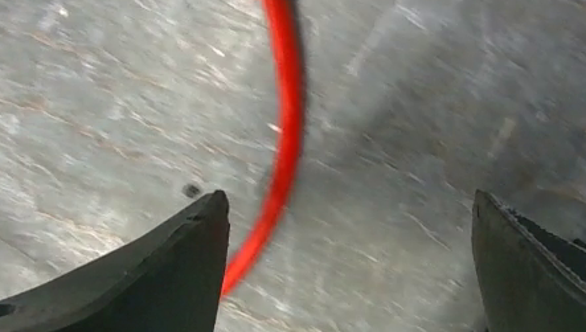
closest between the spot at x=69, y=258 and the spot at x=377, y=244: The spot at x=377, y=244
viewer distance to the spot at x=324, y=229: 16.6 cm
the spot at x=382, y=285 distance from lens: 16.6 cm
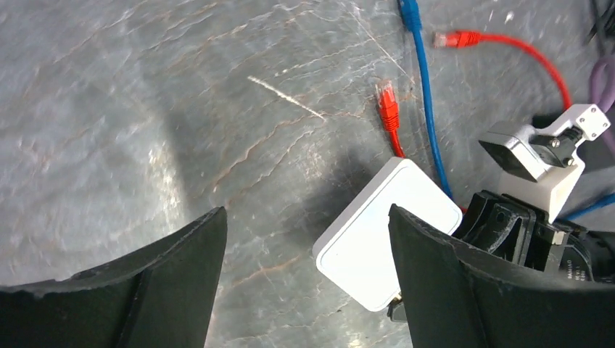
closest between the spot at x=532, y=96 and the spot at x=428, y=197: The spot at x=428, y=197
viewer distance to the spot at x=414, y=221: 12.1 cm
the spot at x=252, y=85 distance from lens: 23.2 cm
